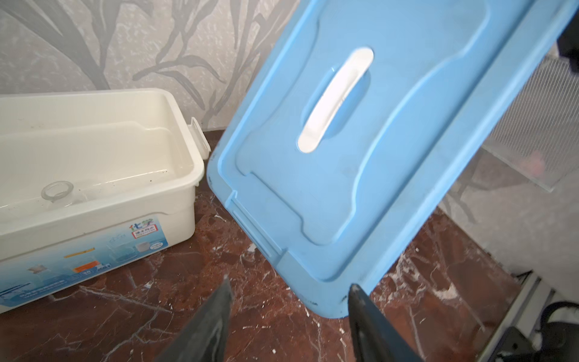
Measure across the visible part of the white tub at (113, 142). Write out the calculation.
Actual size ≈ 26.0 cm
Opposite edges: (104, 91), (104, 271)
Size in pixels = 271 - 91 = 180 px
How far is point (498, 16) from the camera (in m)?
0.139
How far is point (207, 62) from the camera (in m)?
0.524
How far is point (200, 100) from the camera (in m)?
0.577
